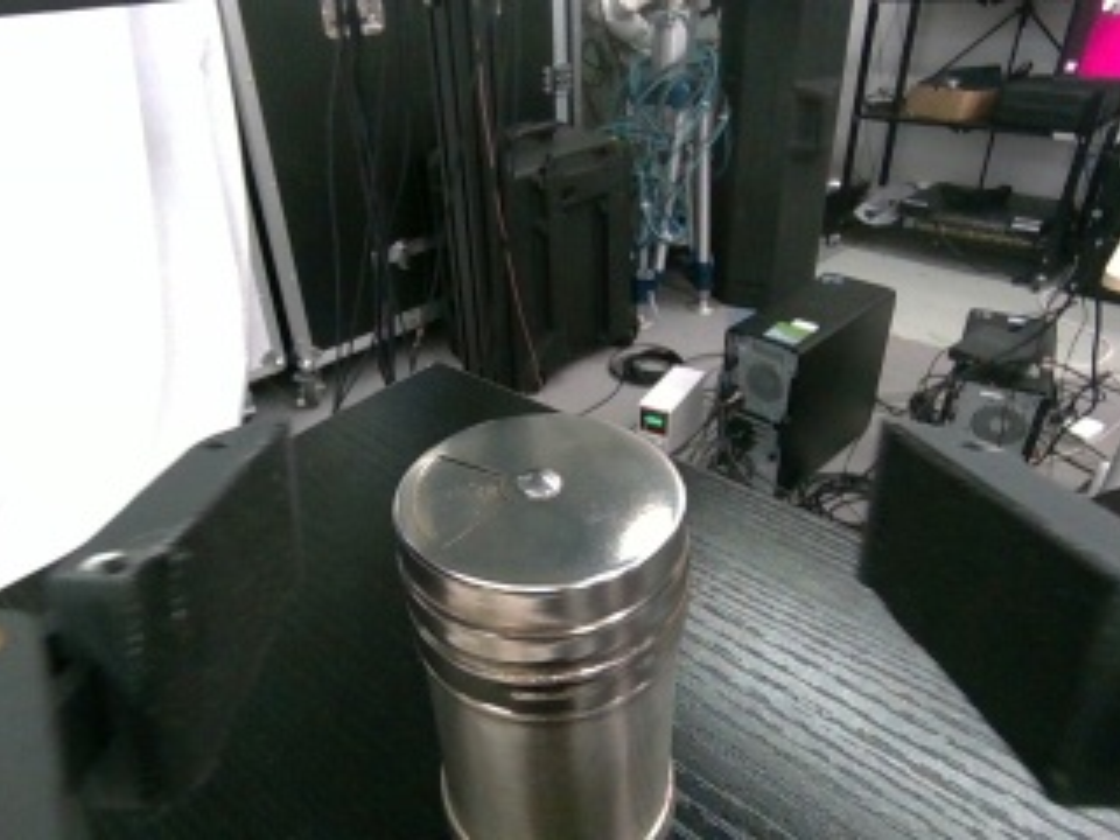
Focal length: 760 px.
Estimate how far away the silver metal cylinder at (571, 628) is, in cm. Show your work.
Real size ~ 3.6 cm
Edges: (418, 628), (680, 628)
Size in the image = 680 - 418 = 262 px
Depth = focal length * real size / size in the image = 760 * 3.6 / 262 = 10.4 cm
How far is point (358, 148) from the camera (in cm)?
182.6
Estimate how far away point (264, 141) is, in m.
1.688
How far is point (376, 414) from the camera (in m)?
0.286
